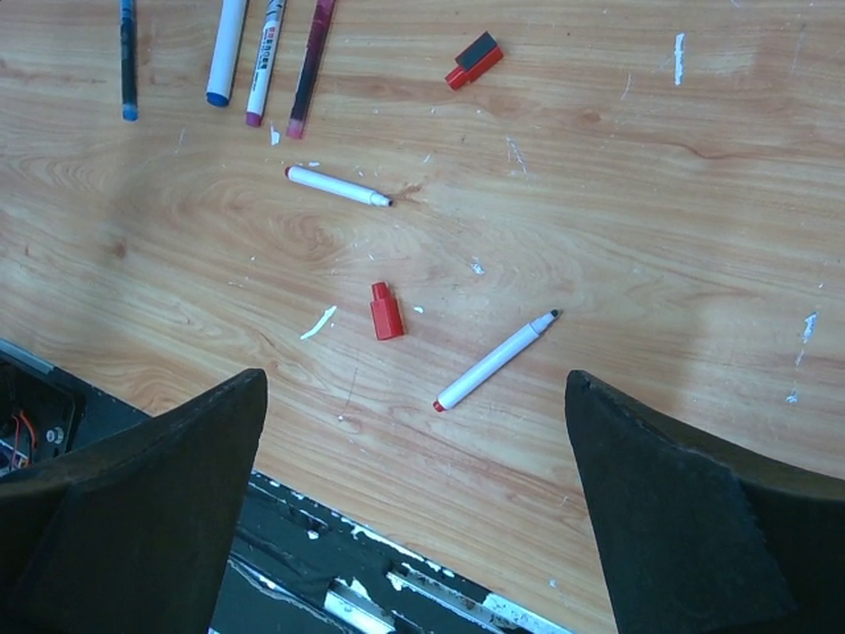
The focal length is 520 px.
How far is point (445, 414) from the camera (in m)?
0.295
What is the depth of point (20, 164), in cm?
48.5
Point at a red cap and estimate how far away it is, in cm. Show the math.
Position in the image: (386, 307)
Opposite edges: (380, 283), (391, 337)
Size in pixels = √((391 − 380)² + (337 − 283)²) = 55 px
Actual size ≈ 3.4 cm
Depth = focal length × actual size / size in pixels = 520 × 3.4 / 55 = 32.1 cm
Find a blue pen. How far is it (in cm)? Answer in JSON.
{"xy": [130, 36], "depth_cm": 42.1}
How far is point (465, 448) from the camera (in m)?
0.289
